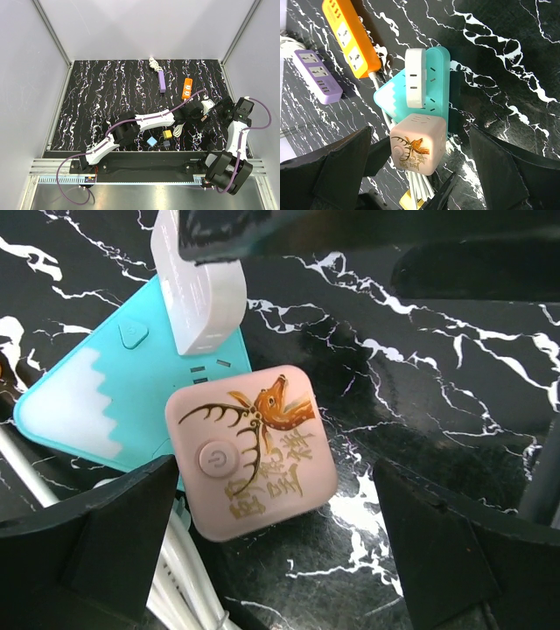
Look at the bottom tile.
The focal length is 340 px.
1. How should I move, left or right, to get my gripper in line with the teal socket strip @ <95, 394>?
Relative to the gripper, the teal socket strip @ <95, 394> is on the left.
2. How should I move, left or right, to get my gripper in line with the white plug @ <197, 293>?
Relative to the gripper, the white plug @ <197, 293> is on the left.
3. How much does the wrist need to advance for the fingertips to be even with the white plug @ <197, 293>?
The axial distance from the jaws to the white plug @ <197, 293> is 2 in.
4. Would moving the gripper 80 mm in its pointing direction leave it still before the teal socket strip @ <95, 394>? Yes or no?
No
